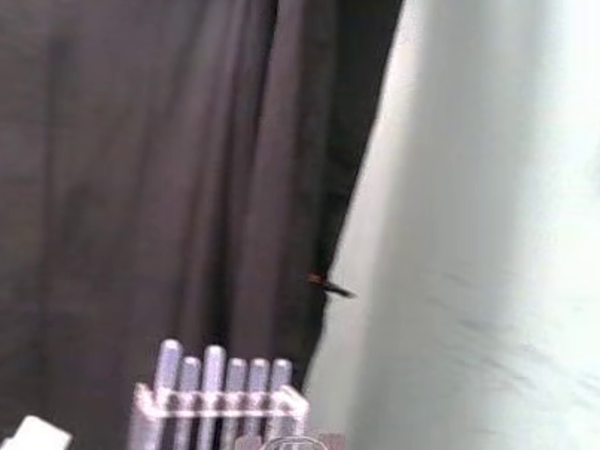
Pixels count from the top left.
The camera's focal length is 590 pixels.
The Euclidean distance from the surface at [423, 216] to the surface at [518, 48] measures 13.5 in.
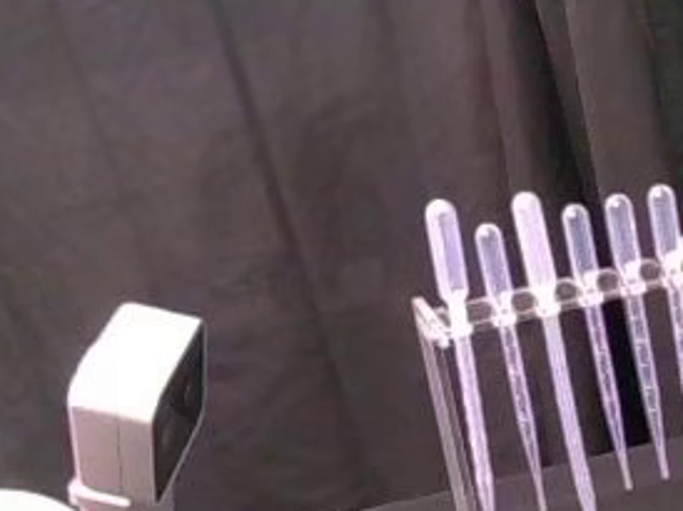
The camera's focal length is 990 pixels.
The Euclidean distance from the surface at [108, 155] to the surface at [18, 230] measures 6.2 in.
